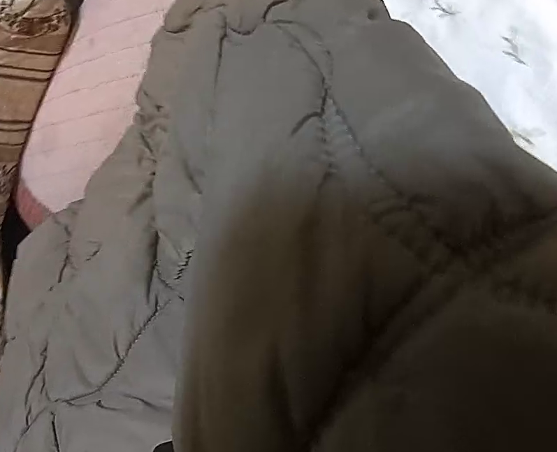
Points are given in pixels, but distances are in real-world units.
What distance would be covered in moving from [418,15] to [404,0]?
0.028m

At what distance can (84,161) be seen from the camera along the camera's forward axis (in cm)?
50.6

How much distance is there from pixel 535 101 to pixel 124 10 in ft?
1.409

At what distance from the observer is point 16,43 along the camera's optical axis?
413mm

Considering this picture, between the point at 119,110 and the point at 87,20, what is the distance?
129 millimetres

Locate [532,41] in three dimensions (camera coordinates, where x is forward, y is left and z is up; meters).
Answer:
(0.181, -0.128, 0.102)

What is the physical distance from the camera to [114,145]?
49.5cm

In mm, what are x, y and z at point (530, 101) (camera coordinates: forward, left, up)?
(175, -118, 64)

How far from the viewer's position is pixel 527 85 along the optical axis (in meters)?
0.178

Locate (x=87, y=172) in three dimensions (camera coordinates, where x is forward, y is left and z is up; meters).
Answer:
(0.514, 0.244, 0.076)

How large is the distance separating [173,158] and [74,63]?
38.9 centimetres

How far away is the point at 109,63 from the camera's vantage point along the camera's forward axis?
1.473 ft

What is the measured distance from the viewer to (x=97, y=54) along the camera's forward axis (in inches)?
17.70

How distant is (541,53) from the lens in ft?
0.574

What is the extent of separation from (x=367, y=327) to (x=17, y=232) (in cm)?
77.0

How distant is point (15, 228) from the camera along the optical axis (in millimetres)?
664

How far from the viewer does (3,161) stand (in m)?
0.513

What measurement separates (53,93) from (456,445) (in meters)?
0.575
